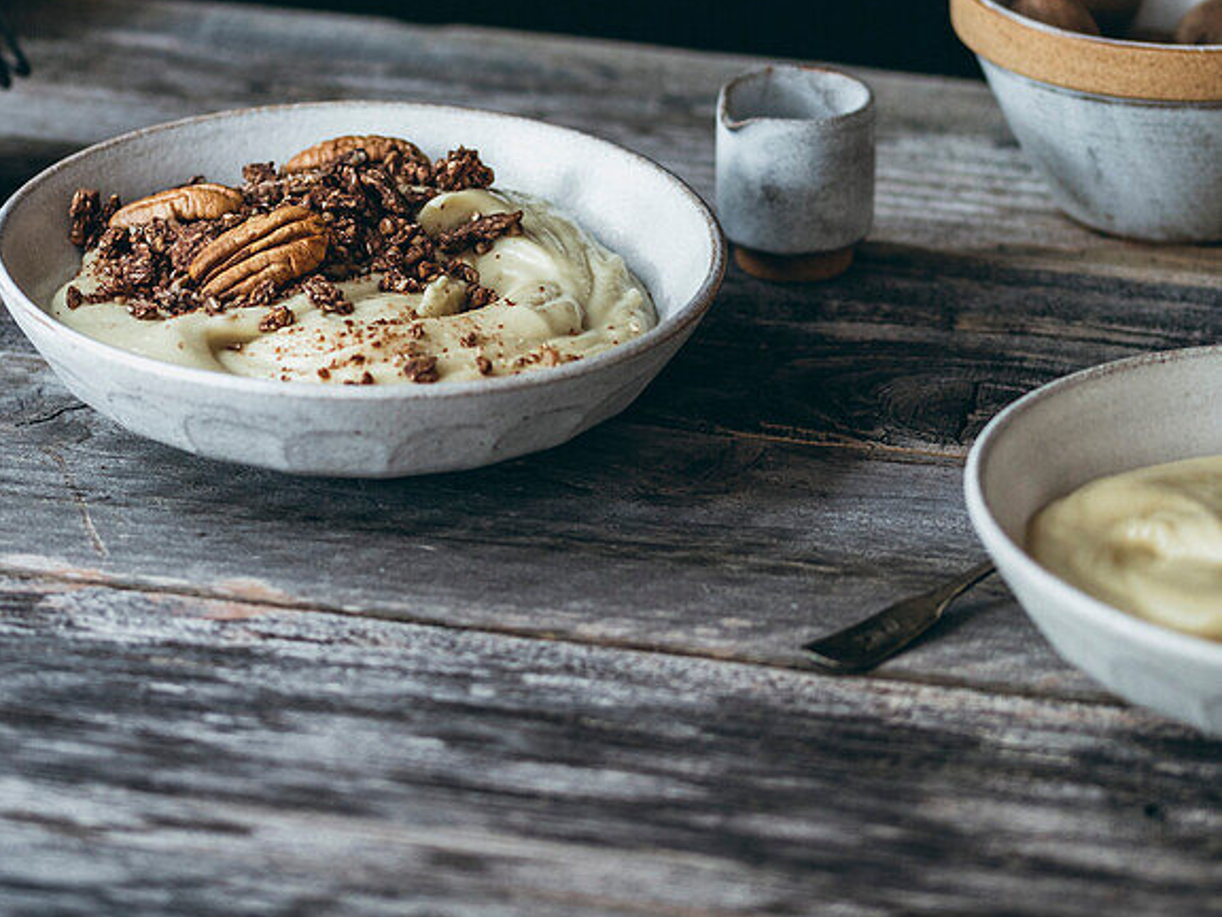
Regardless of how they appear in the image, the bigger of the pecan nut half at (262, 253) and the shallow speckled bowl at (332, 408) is the shallow speckled bowl.
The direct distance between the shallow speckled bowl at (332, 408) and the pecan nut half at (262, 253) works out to 8 centimetres.
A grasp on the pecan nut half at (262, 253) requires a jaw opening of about 2 centimetres.
